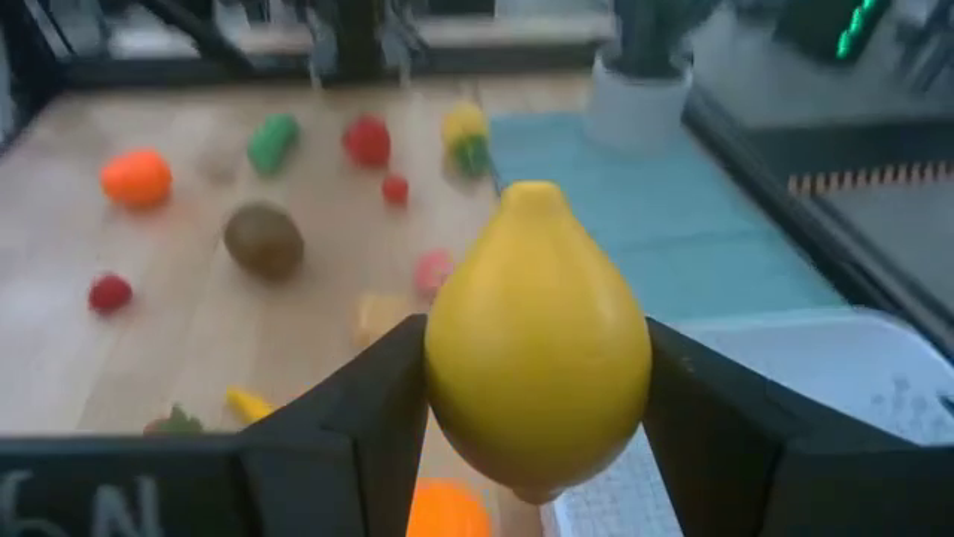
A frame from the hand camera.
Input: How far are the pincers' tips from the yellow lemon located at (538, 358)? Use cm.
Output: 2.9
